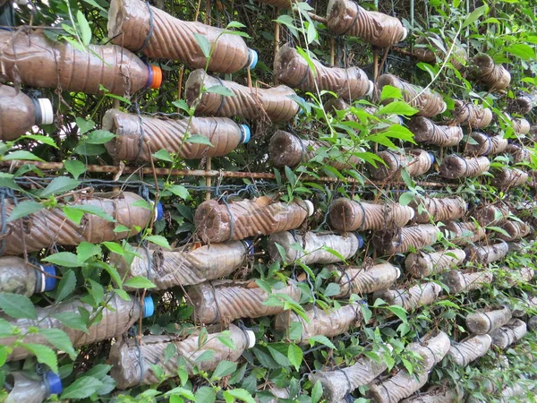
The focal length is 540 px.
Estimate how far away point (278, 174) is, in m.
0.939
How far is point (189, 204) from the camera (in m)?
0.897
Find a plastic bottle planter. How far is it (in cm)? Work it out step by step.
Pixel: (169, 136)
Endpoints: (103, 127), (248, 138)
Size in the image = sqrt((248 - 103)^2 + (138 - 127)^2) = 145 px
Physical size ≈ 20.8 cm
Depth = focal length * physical size / size in the image = 540 * 20.8 / 145 = 77.5 cm
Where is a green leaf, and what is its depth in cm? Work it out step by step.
Pixel: (81, 388)
Endpoints: (61, 396), (101, 381)
Size in the image = sqrt((101 - 61)^2 + (396 - 381)^2) = 43 px
Physical size ≈ 5.4 cm
Depth = focal length * physical size / size in the image = 540 * 5.4 / 43 = 67.8 cm
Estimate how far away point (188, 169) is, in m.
0.853
